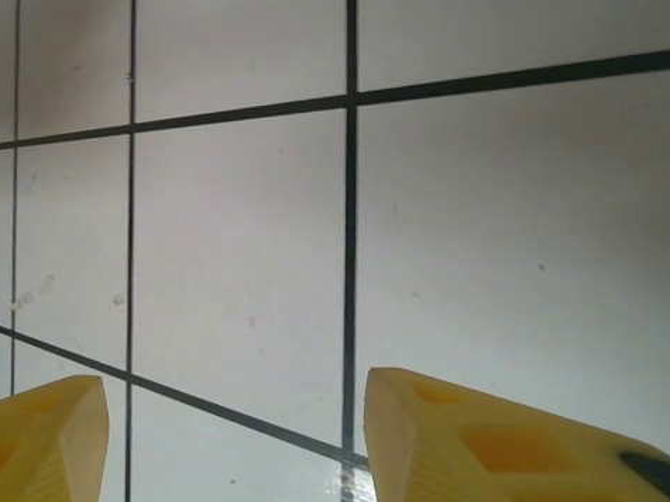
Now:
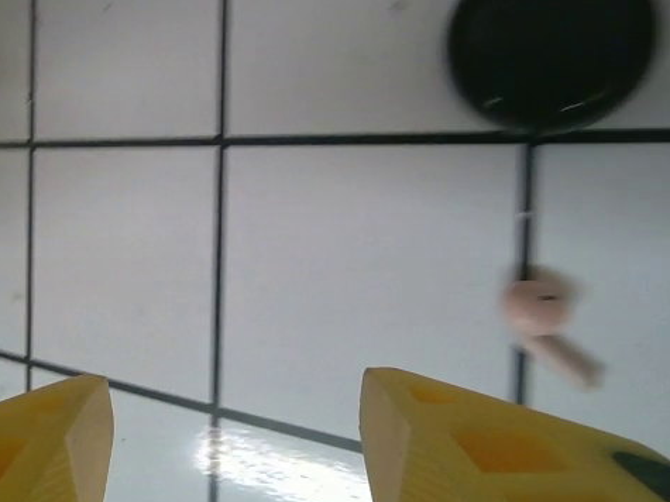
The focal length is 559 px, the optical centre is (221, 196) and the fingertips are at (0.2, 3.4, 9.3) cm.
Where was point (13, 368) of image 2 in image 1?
[113, 385]
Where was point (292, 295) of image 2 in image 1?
[453, 303]
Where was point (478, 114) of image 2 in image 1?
out of view
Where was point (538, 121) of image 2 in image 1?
out of view
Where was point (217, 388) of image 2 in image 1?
[351, 428]
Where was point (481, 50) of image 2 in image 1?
out of view
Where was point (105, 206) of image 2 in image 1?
[211, 193]
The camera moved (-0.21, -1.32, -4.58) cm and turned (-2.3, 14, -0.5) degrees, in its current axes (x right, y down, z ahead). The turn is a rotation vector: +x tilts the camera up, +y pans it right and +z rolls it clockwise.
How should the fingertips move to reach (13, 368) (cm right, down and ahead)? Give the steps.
In image 1: (113, 385)
Lens distortion: small
With the camera's turn undone = (113, 385) rotated by (2.3, -14, 0.5) degrees = (-38, 373)
Shift in x = -38 − 13 = -51 px
Pixels from centre = -38 − 221 = -259 px
Depth = (focal length × move right − pixels from centre × move ahead) ÷ shift = (559 × (-0.21) − (-259) × (-4.58)) ÷ (-51) = (-117.39 − 1186.22) ÷ (-51) = -1303.61 ÷ (-51) = 25.6 cm
Right of the camera = (x − centre x) × depth ÷ focal length = (13 − 221) × 25.6 ÷ 559 = -9.5 cm
Down from the camera = (y − centre y) × depth ÷ focal length = (368 − 196) × 25.6 ÷ 559 = 7.9 cm
Offset = (right, down, depth) − fingertips = (-9.5, 7.9, 25.6) − (0.2, 3.4, 9.3) = (-9.7, 4.5, 16.3) cm
Between the fingers? no
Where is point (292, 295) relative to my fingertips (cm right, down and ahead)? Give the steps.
In image 1: (453, 303)
Lens distortion: small
With the camera's turn undone = (453, 303) rotated by (2.3, -14, 0.5) degrees = (303, 275)
Shift in y = 275 − 295 = -20 px
Pixels from centre = 275 − 196 = 79 px
Depth = (focal length × move down − pixels from centre × move ahead) ÷ shift = (559 × (-1.32) − 79 × (-4.58)) ÷ (-20) = (-737.88 − (-361.82)) ÷ (-20) = -376.06 ÷ (-20) = 18.8 cm
Right of the camera = (x − centre x) × depth ÷ focal length = (292 − 221) × 18.8 ÷ 559 = 2.4 cm
Down from the camera = (y − centre y) × depth ÷ focal length = (295 − 196) × 18.8 ÷ 559 = 3.3 cm
Offset = (right, down, depth) − fingertips = (2.4, 3.3, 18.8) − (0.2, 3.4, 9.3) = (2.2, -0.1, 9.5) cm
Between the fingers? no
